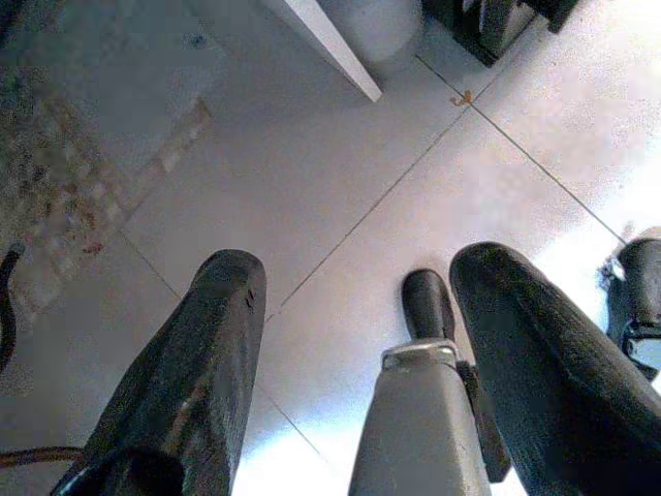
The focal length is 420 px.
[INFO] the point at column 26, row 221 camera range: 0.866 metres.
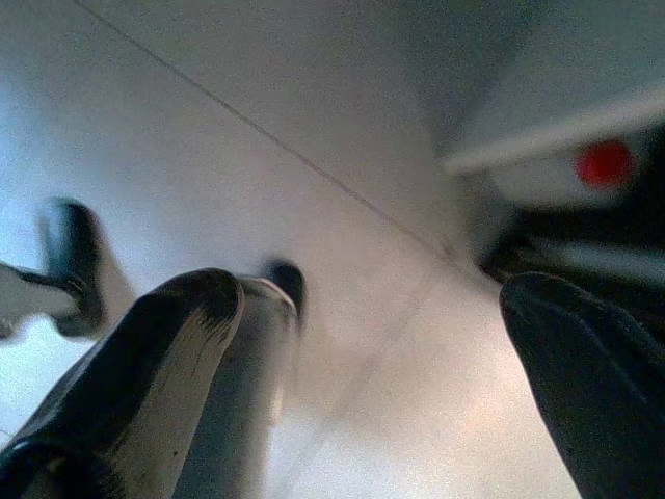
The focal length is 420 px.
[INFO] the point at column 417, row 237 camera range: 0.629 metres.
